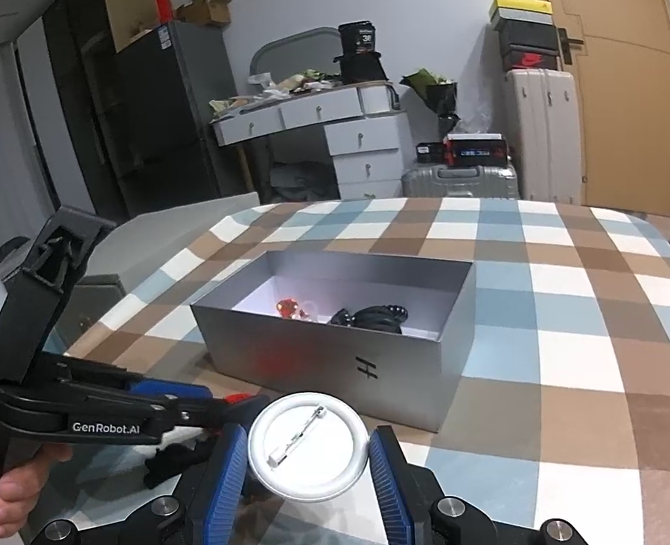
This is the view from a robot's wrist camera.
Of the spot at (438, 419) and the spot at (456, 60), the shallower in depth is the spot at (438, 419).
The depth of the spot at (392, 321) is 0.23 m.
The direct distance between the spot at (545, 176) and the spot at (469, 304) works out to 1.50 m.
